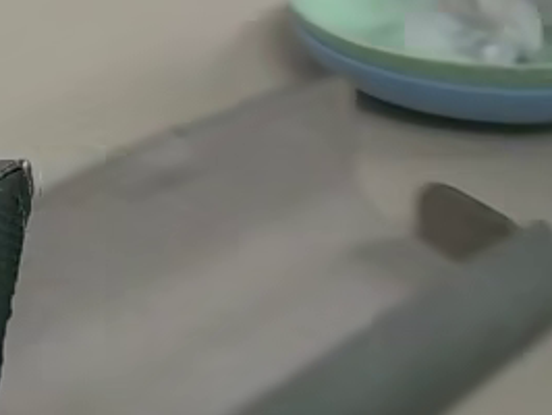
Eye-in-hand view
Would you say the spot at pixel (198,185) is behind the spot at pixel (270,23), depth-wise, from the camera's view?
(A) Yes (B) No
(B) No
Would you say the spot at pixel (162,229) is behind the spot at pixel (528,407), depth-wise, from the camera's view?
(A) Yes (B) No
(A) Yes
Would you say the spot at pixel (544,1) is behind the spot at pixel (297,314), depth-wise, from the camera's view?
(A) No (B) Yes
(B) Yes
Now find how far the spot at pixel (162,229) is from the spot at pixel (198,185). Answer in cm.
1.8 cm.
